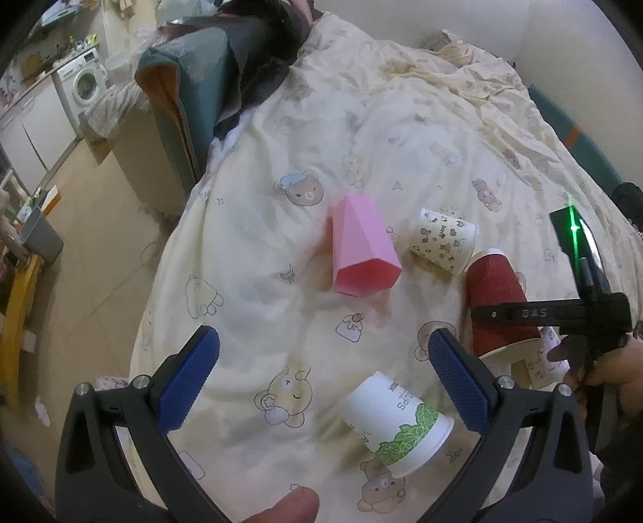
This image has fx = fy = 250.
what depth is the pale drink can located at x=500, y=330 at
Can't see any pale drink can.

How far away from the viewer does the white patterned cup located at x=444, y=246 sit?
246 millimetres.

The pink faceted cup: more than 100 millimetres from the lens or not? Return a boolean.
True

